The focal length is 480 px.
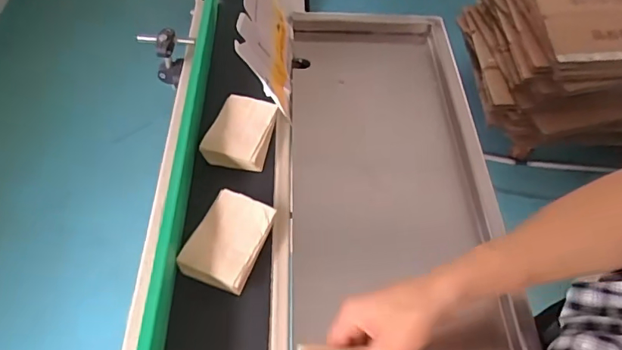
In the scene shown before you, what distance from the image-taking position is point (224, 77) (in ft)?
2.995

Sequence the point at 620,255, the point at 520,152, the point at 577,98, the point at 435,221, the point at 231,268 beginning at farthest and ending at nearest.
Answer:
the point at 520,152 → the point at 577,98 → the point at 435,221 → the point at 231,268 → the point at 620,255

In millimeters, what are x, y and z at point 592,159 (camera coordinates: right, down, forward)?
(1045, -57, 1778)

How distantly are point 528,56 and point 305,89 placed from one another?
41.38 inches

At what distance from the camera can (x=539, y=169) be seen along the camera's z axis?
1.751 m

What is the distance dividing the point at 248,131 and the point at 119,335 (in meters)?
2.024

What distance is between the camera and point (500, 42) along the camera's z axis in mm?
1848

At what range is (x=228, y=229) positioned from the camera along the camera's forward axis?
0.543 m

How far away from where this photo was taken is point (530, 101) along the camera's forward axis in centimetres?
152.8

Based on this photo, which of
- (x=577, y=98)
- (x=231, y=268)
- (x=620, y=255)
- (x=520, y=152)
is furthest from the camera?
(x=520, y=152)

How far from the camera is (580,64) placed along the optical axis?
1.464 meters

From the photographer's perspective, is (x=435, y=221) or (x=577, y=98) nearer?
(x=435, y=221)

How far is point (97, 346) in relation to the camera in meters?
2.185

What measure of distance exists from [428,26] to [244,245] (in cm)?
50.2

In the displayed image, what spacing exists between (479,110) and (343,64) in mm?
1243

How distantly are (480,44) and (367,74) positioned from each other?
1.207 m

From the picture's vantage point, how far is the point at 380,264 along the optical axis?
1.302 metres

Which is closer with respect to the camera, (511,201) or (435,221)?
(435,221)

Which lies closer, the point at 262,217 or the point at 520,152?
the point at 262,217

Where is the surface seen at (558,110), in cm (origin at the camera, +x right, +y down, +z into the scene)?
(79.8, -20.6, 154.9)

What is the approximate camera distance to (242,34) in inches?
23.70

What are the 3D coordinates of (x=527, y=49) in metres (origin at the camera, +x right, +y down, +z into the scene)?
(0.719, -0.417, 1.596)

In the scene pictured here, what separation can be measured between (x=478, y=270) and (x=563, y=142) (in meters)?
1.559
